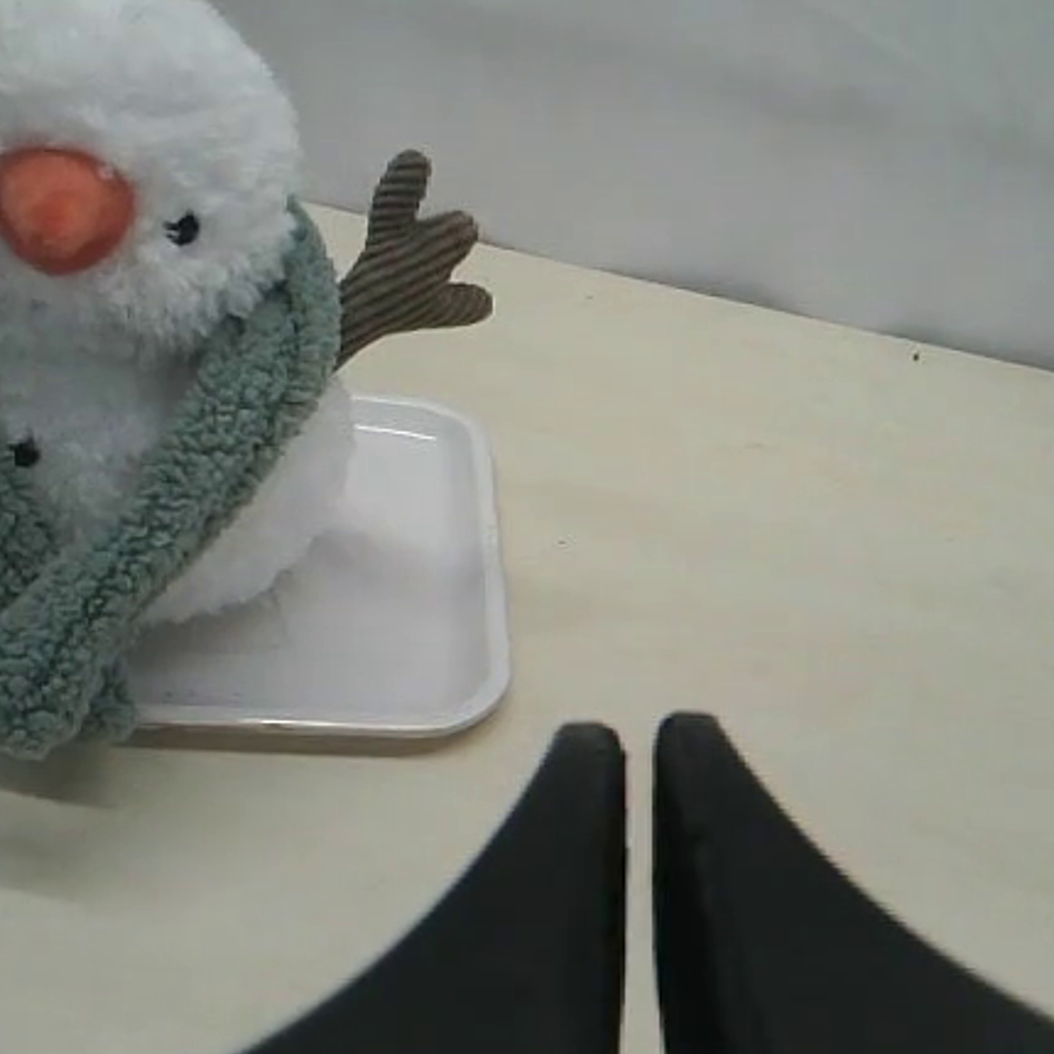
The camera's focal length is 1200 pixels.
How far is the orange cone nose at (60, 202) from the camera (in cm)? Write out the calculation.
Real size ≈ 2.7 cm
Endpoints: (60, 150), (60, 273)
Apparent size = 273 − 150 = 123 px
Depth = focal length × real size / apparent size = 1200 × 2.7 / 123 = 26.3 cm
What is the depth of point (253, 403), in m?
0.306
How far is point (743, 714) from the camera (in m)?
0.415
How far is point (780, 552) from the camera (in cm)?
50.2
